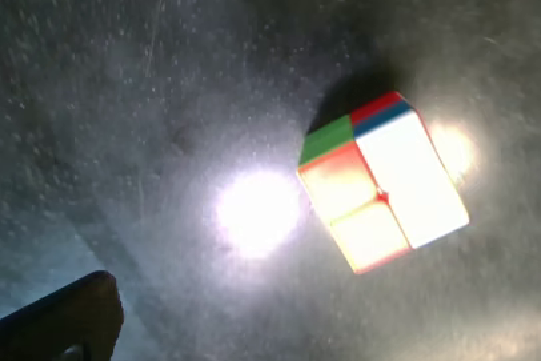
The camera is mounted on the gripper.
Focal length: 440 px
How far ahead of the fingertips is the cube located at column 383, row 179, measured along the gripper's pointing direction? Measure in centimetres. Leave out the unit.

6.8

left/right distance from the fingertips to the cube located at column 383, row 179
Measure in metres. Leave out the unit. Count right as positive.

0.019

